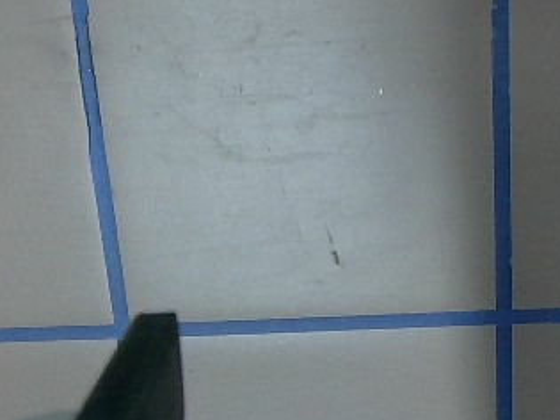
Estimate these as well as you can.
Query: If you stretched a string from pixel <73, 306> straight to pixel <80, 114>, how long would it be?
Result: 127 millimetres
Query: Has pixel <288, 194> got more than 700 millimetres of space between it and the camera? Yes or no?
Result: no
Query: Tell me the distance between the camera and pixel <452, 86>.
Result: 473 millimetres
Query: At what distance from the camera does pixel <63, 337> appear?
Result: 565 millimetres
Query: what depth is pixel <73, 306> at
Result: 556 millimetres
Query: What's the distance from my viewpoint to pixel <429, 219>?
Result: 504 millimetres
Query: Where along the depth axis is pixel <349, 253>, counting from the camera?
Result: 519 millimetres
Query: Estimate depth: pixel <80, 114>.
Result: 508 millimetres
